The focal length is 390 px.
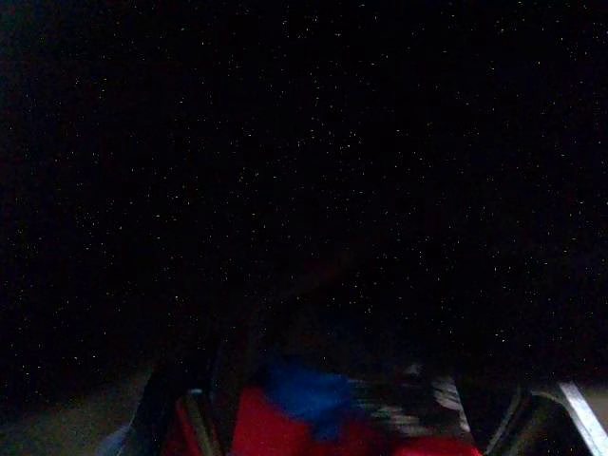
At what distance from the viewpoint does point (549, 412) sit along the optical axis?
69mm

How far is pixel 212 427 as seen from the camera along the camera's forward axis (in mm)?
63

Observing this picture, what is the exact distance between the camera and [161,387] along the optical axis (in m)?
0.063

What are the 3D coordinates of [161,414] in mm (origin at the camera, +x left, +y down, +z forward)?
(22, 31, 60)

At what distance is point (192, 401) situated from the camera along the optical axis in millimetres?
61

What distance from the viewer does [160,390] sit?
0.062 meters

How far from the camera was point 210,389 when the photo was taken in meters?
0.063

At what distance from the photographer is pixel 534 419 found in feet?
0.210

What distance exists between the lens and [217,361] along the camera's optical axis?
2.66 inches

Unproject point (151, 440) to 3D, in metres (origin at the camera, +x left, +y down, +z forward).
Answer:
(0.024, 0.034, 0.059)

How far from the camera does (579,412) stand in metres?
0.066
